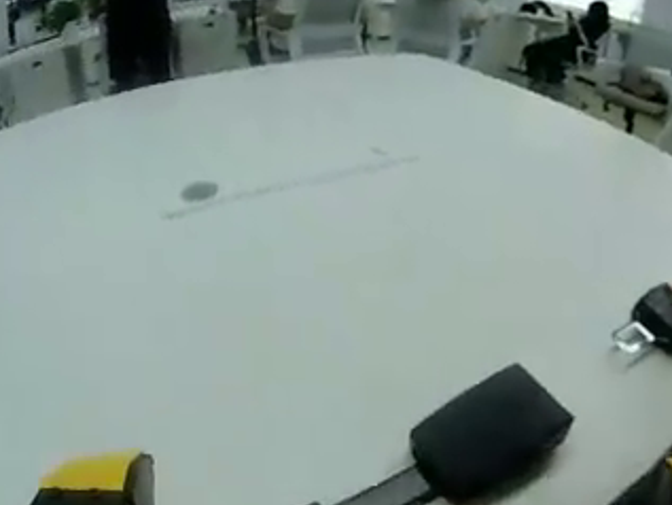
Pixel (37, 257) — depth? Roughly is fine.
Approximately 0.37 metres.
Could you estimate how far pixel (147, 344) is from the camera? Roughly is fine.
Approximately 0.29 metres.
Can you tell me whether pixel (639, 382) or pixel (111, 126) is closer to the camera?
Pixel (639, 382).
Tell me the distance from the viewpoint to pixel (213, 251). Roughly is fine.
Approximately 0.38 metres.
